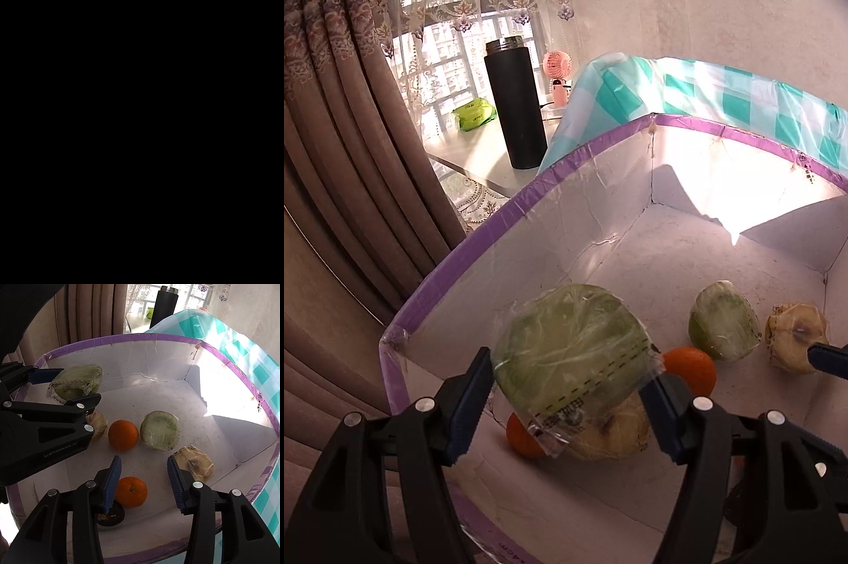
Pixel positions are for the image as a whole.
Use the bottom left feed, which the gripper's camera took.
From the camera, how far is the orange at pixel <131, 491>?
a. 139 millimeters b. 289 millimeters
a
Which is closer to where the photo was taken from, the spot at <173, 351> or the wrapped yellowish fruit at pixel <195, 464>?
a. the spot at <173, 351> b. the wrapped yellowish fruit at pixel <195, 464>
b
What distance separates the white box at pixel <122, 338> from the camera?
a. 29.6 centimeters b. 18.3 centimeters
b
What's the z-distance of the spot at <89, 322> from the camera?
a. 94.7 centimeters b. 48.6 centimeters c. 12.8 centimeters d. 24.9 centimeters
b
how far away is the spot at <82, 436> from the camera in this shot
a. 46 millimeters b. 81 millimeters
b
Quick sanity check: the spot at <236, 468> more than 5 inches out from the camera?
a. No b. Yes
b
